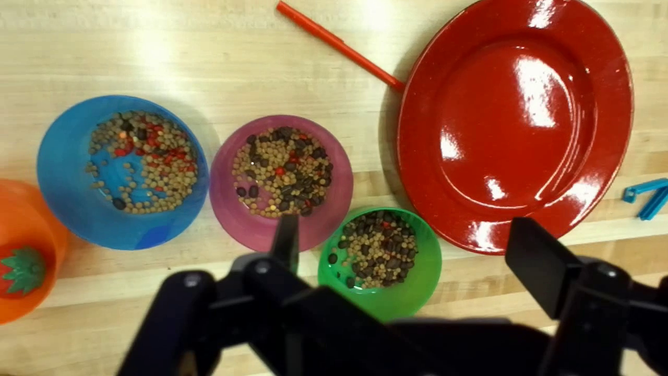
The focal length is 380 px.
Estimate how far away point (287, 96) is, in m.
0.343
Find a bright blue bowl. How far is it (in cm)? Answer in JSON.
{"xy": [65, 165], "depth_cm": 29.9}
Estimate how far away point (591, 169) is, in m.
0.399
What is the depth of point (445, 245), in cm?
40.2
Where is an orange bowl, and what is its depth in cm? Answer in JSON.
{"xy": [29, 208], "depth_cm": 28.7}
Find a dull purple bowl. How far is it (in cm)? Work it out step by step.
Location: (342, 177)
Opposite edges: (210, 183), (353, 183)
Span in the image = 353 - 210 = 143 px
Actual span ≈ 12.1 cm
Distance from the camera = focal length × actual span / span in the image = 380 × 12.1 / 143 = 32.2 cm
